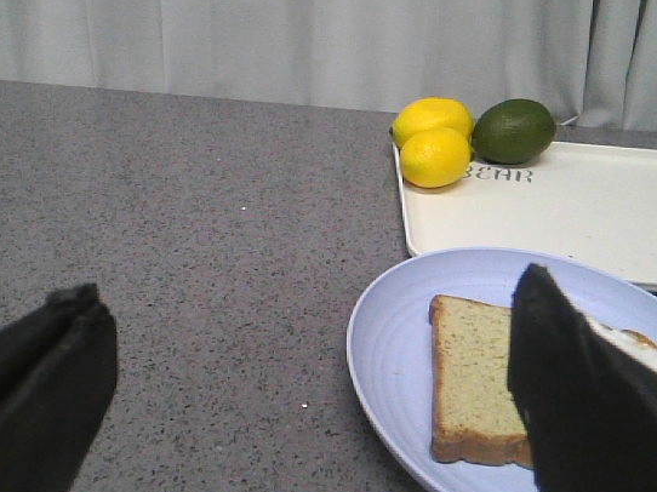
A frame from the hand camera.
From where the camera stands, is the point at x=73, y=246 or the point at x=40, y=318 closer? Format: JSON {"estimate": "point at x=40, y=318"}
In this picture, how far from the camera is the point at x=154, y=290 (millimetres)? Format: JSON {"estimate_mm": 416}
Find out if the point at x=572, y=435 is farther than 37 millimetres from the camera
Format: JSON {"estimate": true}
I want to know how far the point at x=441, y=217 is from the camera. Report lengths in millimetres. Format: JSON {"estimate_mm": 527}
